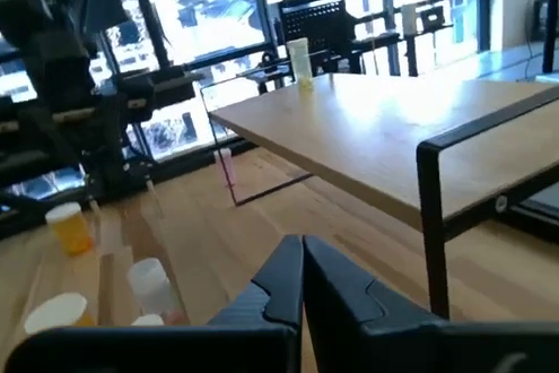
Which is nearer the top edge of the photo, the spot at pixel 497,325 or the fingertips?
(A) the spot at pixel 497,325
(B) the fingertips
B
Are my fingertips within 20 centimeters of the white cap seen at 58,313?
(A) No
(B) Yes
A
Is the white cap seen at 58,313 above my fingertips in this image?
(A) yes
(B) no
B
